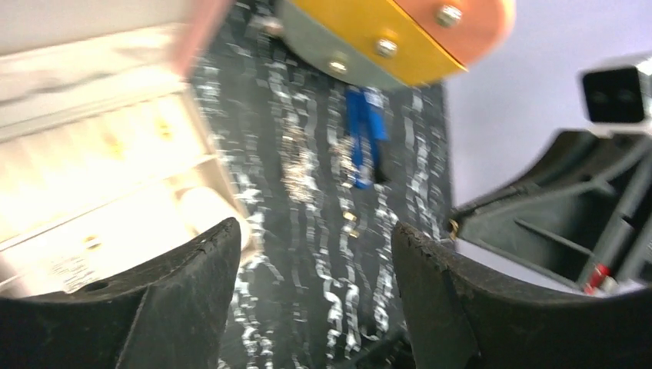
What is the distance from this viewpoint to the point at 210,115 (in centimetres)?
37.7

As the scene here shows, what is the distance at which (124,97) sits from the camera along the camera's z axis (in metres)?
0.25

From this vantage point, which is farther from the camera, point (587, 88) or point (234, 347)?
point (234, 347)

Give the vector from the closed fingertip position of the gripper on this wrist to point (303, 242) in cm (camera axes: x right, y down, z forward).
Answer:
(-2.1, 5.8, 31.1)

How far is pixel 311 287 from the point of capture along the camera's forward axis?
1.535 feet

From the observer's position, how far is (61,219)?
0.23 meters

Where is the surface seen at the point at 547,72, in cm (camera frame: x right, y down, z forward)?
(41.6, -21.0, 60.0)

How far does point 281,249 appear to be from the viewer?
437mm

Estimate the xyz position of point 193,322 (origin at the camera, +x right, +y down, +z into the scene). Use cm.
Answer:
(-3.6, 3.9, 9.5)

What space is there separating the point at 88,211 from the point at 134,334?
0.721 ft

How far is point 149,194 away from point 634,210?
33.0cm

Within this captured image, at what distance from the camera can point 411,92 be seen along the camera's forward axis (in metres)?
0.64

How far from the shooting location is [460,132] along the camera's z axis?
731mm

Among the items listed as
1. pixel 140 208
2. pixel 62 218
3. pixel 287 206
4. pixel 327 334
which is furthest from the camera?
pixel 327 334

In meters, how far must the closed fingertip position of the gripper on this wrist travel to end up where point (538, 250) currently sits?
0.15

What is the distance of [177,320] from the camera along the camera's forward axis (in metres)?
0.09

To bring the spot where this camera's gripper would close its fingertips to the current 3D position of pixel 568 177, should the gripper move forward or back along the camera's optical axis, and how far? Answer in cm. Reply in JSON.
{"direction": "forward", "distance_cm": 5.3}

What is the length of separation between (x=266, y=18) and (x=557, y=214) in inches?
15.40

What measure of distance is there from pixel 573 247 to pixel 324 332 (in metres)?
0.36

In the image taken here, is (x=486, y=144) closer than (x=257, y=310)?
No

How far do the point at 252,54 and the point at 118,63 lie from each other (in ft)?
0.68

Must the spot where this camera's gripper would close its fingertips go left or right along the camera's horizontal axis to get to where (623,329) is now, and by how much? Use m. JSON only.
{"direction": "right", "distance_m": 0.039}

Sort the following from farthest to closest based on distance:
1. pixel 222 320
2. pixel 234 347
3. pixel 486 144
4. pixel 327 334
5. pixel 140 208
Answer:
pixel 486 144 → pixel 327 334 → pixel 234 347 → pixel 140 208 → pixel 222 320

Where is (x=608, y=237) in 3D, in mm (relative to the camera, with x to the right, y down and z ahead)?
(170, 29, 193)

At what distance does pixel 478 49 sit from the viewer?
1.201ft

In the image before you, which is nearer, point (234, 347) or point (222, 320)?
point (222, 320)

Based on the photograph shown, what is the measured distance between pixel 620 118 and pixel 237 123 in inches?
13.93
